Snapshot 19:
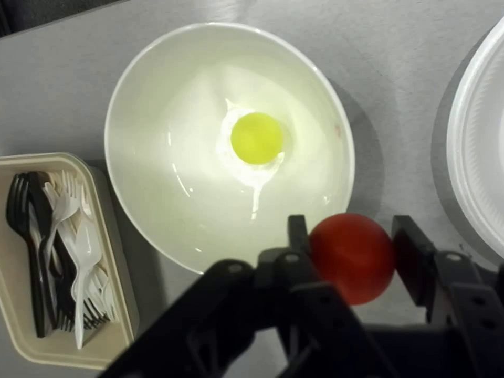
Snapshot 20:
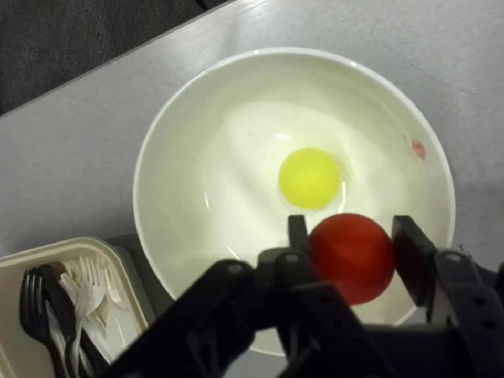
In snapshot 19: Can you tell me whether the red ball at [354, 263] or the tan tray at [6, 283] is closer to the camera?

The red ball.

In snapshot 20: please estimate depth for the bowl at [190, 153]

260 millimetres.

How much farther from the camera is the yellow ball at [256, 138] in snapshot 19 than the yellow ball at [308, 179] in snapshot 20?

44 millimetres.

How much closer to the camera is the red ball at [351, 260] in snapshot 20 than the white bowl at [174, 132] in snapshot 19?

166 millimetres.

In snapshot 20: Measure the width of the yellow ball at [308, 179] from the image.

41 millimetres.

